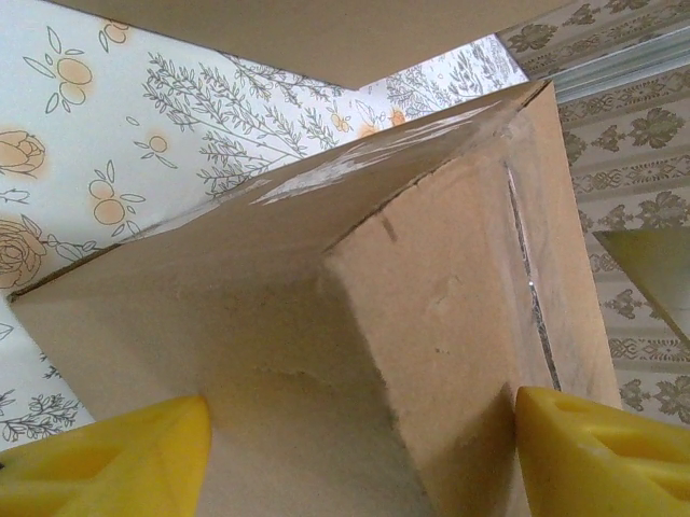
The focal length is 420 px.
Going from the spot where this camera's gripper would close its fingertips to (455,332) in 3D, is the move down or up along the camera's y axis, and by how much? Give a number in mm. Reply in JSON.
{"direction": "up", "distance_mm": 21}

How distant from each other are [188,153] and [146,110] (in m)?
0.027

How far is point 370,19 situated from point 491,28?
3.12 inches

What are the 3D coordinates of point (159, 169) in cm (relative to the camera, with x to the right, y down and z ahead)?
(-9.3, -4.4, 20.4)

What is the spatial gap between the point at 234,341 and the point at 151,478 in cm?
2.7

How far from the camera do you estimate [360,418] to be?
65 millimetres

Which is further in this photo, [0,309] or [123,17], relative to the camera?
[123,17]

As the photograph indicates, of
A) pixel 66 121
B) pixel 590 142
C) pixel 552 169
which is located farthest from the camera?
pixel 590 142

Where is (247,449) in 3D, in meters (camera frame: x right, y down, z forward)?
(-0.023, 0.043, 0.094)

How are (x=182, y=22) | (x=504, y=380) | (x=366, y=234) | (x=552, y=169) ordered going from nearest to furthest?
(x=366, y=234), (x=504, y=380), (x=552, y=169), (x=182, y=22)

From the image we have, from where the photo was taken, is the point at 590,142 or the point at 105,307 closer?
the point at 105,307

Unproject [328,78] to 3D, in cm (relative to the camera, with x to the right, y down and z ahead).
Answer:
(-1.4, -12.9, 29.7)

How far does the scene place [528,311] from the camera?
0.104 meters

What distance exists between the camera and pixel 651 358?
64.0 centimetres

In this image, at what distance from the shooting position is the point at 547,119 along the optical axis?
0.129 m

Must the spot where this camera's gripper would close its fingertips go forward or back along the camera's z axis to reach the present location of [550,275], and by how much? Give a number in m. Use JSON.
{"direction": "forward", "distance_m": 0.025}

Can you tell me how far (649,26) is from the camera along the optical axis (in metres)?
0.639

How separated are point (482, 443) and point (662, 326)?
0.722 metres

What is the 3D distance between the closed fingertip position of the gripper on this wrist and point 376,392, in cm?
3.7

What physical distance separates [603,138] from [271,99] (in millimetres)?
685

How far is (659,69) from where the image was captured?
0.679 meters

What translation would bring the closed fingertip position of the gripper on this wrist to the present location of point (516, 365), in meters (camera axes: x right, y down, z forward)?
(0.036, -0.010, 0.001)

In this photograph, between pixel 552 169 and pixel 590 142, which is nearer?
pixel 552 169

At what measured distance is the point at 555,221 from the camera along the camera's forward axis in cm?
12.7

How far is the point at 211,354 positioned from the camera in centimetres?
8.0

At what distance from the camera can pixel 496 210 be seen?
0.305ft
